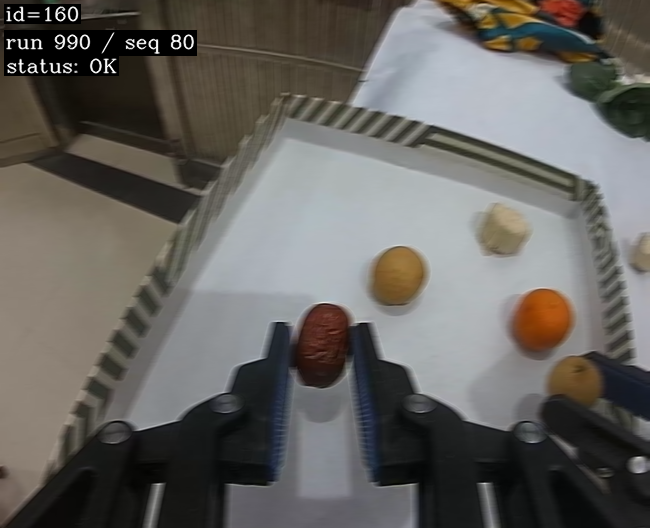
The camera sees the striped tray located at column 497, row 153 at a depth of 21.0 cm.
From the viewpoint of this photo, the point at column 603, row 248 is 17.6 cm away.
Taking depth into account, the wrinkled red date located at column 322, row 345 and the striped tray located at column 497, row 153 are 17.5 cm apart.
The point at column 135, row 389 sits 14.1 cm from the camera.
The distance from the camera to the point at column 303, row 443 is 14.1 cm.
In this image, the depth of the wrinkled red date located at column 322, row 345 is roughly 11.6 cm.
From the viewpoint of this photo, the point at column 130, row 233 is 116.2 cm away.
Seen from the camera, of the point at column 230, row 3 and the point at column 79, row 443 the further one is the point at column 230, row 3.
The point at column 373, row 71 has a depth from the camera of 36.1 cm.
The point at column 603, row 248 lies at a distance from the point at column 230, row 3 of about 88.0 cm.
